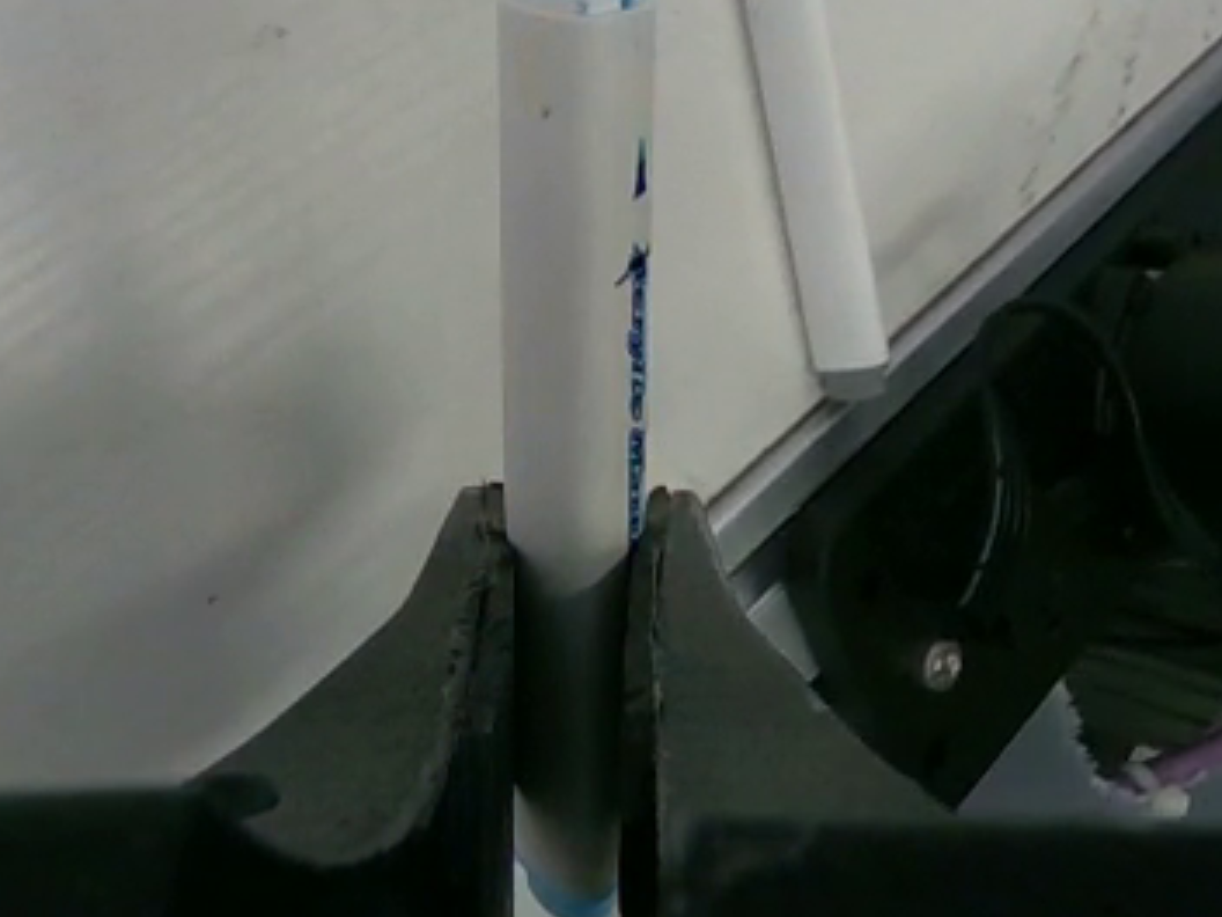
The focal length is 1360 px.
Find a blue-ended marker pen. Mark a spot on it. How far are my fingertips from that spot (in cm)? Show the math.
Where the fingertips would meet: pixel (613, 523), depth: about 14.8 cm
Blue-ended marker pen: pixel (578, 36), depth: about 10.2 cm
Ahead = object depth - fingertip depth = 10.2 - 14.8 = -4.6 cm
Right of the fingertips: about 0.0 cm
Down from the fingertips: about -4.4 cm
Straight-line distance = sqrt(ahead^2 + right^2 + down^2) = sqrt((-4.6)^2 + 0.0^2 + (-4.4)^2) = 6.4 cm
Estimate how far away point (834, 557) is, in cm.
22.4
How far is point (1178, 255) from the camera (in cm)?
27.1
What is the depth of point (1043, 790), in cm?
28.4
